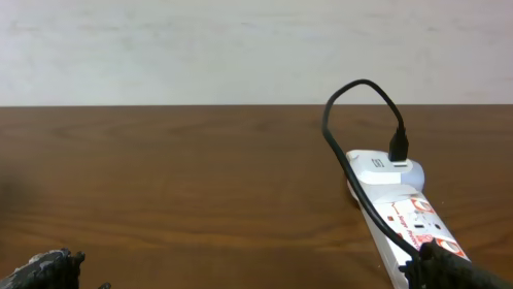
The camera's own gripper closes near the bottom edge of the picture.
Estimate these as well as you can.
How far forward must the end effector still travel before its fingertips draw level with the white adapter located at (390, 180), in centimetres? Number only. 22.1
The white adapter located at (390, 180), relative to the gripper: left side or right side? right
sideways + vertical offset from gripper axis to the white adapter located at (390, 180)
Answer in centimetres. right by 15.0, down by 8.7
